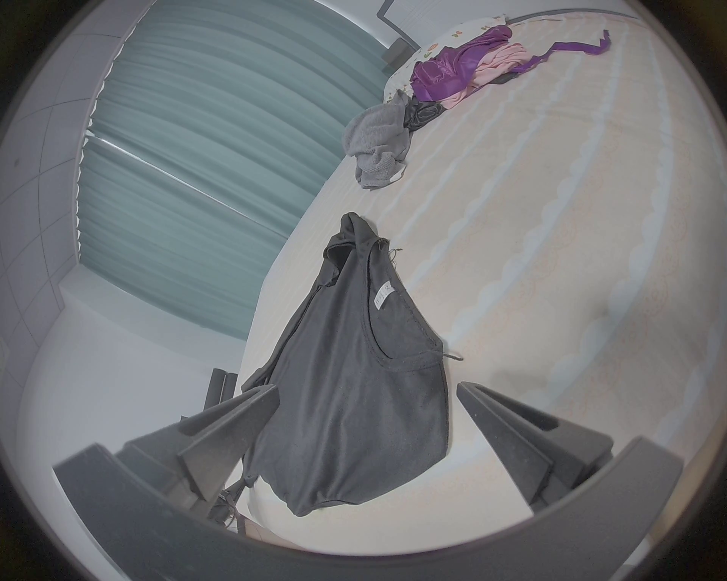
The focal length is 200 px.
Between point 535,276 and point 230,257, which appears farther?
point 230,257

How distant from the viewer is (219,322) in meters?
2.04

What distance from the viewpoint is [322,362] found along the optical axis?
0.855 feet

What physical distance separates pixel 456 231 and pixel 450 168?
0.12 metres

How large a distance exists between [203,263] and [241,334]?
42.79 inches

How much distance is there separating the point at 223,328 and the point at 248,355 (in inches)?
70.56

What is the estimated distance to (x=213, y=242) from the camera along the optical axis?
1452 mm

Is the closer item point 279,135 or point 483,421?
point 483,421

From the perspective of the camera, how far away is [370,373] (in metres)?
0.19

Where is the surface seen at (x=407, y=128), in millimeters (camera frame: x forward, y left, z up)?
(379, -106, 389)

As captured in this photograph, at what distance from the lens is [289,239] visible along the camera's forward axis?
1228 millimetres

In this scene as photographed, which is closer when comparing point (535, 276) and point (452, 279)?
point (535, 276)

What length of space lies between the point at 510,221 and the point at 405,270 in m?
0.12

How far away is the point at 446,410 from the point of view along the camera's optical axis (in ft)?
0.39

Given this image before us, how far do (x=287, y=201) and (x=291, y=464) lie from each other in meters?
1.63

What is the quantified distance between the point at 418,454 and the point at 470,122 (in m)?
0.42

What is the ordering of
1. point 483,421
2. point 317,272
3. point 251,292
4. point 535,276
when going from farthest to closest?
point 251,292
point 317,272
point 535,276
point 483,421

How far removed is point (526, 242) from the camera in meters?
0.12

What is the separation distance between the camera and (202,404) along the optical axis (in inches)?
62.26

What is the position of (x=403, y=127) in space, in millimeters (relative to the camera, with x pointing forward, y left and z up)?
(366, -91, 375)

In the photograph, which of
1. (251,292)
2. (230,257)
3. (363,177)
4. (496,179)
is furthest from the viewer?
(251,292)

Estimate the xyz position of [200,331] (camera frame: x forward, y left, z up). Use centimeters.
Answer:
(194.8, 198.5, -49.1)

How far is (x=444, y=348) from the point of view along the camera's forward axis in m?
0.15
